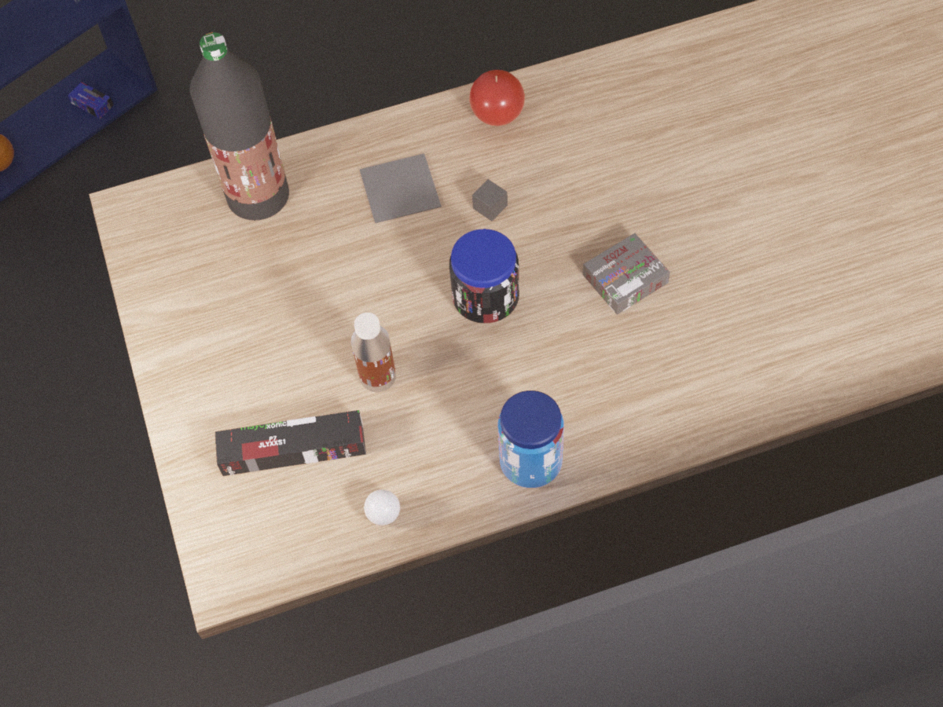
Input: How far apart are the box near (625, 273) and the spot at (874, 4) in real space, point to point? Answer in a sentence.
Output: It's about 2.0 ft.
Input: What's the camera's distance to the box near (625, 273)? Tell me briefly.
Output: Close to 5.9 ft.
Input: Going by depth from the camera, is the cube near (489, 199) the nearer one relative to the spot at (538, 435)?
Output: no
Input: I'd like the distance from the camera to the tile near (400, 188). Tell me briefly.
Output: Depth: 6.3 ft.
Input: Between the cube near (489, 199) and the tile near (400, 188), what's the distance? Tell me briefly.
Output: About 0.4 ft.
Input: Of the spot at (874, 4) and the spot at (598, 518), which one is farther from the camera? Answer in a sentence.
Output: The spot at (598, 518) is more distant.
Input: depth of the spot at (377, 107)
Tell me briefly.
Output: Depth: 9.5 ft.
Input: How far back from the lens is the spot at (363, 104)? Tell me briefly.
Output: 9.6 ft from the camera.
